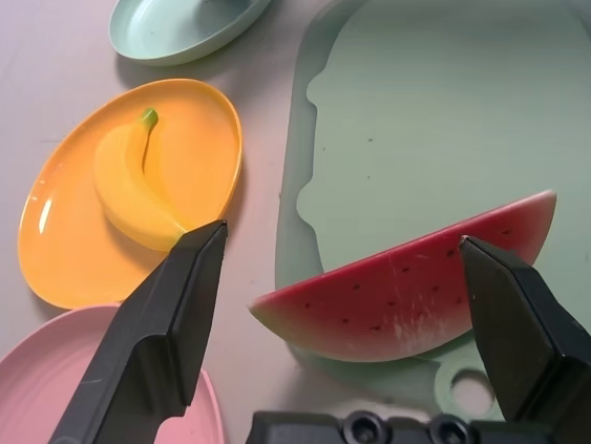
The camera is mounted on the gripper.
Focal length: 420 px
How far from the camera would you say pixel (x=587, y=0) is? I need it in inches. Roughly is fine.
10 in
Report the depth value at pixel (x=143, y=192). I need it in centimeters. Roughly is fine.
30 cm
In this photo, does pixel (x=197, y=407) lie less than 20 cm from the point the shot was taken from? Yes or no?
no
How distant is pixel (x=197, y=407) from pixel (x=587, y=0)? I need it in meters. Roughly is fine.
0.35 m
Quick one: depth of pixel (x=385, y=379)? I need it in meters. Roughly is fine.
0.21 m
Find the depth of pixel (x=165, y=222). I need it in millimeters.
282 mm
